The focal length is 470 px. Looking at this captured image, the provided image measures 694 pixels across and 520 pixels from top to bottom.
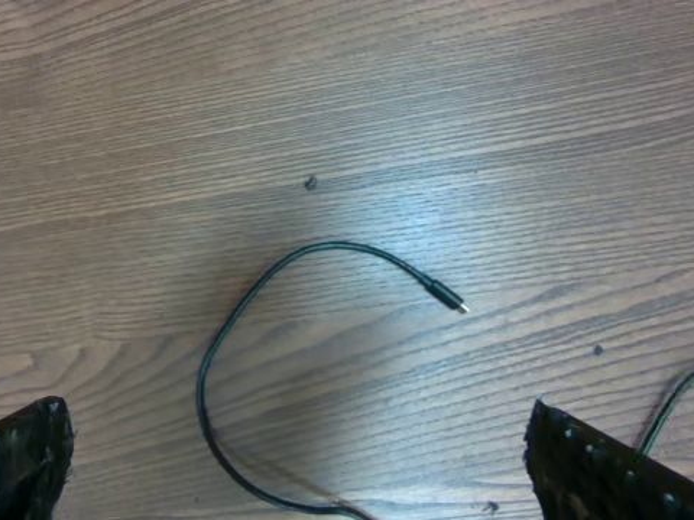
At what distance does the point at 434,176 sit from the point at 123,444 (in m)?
0.279

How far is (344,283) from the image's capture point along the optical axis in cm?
31.5

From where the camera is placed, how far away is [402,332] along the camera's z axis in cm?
31.6

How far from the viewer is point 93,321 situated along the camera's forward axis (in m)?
0.310

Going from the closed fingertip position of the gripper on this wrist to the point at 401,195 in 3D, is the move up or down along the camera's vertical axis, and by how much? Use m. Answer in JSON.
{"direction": "up", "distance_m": 0.077}

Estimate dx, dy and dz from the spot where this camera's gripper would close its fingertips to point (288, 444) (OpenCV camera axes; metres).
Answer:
(-0.031, 0.090, 0.218)

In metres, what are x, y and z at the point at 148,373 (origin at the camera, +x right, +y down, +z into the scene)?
(-0.136, 0.078, 0.311)

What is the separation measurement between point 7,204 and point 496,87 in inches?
13.61

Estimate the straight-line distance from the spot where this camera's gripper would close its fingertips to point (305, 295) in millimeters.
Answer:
221

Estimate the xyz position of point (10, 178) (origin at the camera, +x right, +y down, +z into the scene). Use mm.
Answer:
(-237, -58, 310)

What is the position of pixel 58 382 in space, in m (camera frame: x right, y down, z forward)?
(-0.201, 0.085, 0.309)

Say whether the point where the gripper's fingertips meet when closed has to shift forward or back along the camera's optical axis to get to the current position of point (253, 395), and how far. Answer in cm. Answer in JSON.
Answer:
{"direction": "forward", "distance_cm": 21.8}

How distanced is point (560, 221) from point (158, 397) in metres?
0.294

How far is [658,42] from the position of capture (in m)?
0.323

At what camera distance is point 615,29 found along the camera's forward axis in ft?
1.058

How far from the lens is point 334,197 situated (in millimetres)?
316

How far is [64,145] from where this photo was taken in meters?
0.311

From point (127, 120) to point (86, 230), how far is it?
0.082 metres

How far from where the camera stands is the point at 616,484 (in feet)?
0.241

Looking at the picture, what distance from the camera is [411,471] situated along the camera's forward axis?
1.033ft

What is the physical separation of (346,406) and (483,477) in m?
0.101

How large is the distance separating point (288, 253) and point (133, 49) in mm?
179
